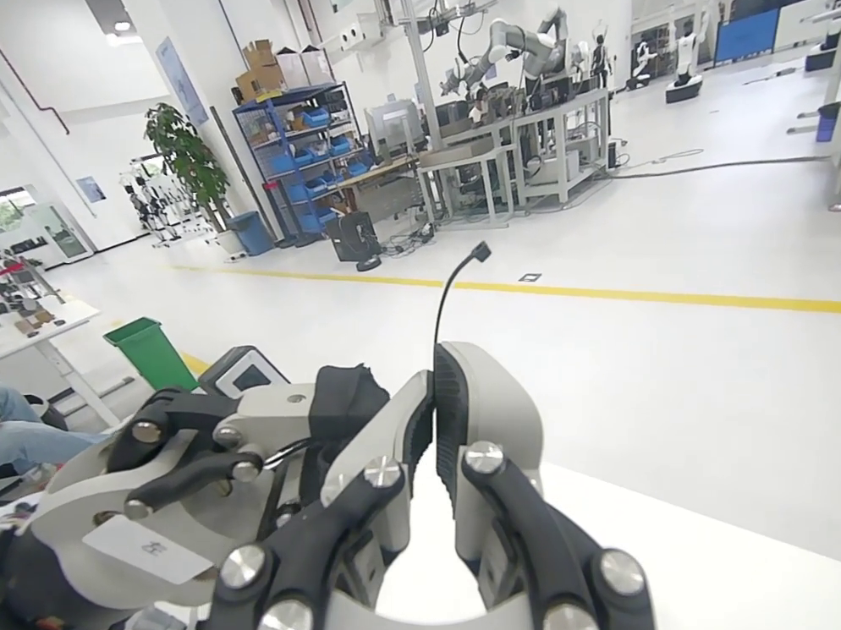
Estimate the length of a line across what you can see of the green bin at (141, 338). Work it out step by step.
Physical span ≈ 24.2 cm
Opposite edges: (139, 371), (169, 342)
Span in the image = √((169 - 139)² + (371 - 342)²) = 42 px
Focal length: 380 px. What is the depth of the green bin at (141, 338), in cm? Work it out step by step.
Distance = focal length × physical span / span in the image = 380 × 24.2 / 42 = 219.0 cm
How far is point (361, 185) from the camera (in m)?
3.757
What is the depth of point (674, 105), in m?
4.956
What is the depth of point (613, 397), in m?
1.411
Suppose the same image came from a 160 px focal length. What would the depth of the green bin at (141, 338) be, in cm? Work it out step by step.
Distance = focal length × physical span / span in the image = 160 × 24.2 / 42 = 92.2 cm
